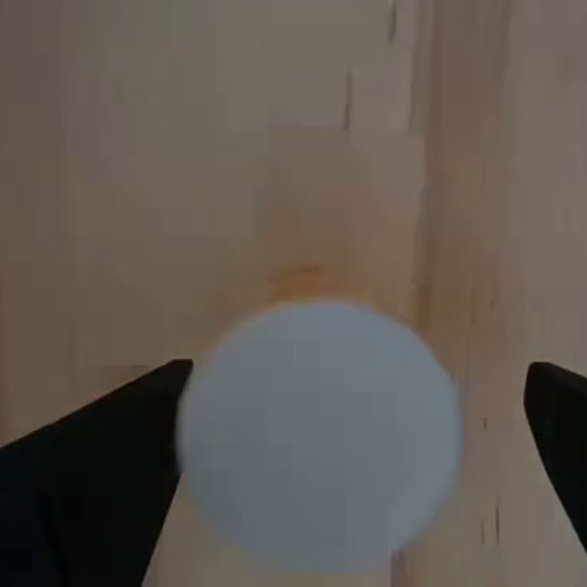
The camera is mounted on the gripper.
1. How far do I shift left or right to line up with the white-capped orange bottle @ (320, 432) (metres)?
left 0.010 m
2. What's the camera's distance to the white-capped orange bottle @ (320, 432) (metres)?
0.077 m
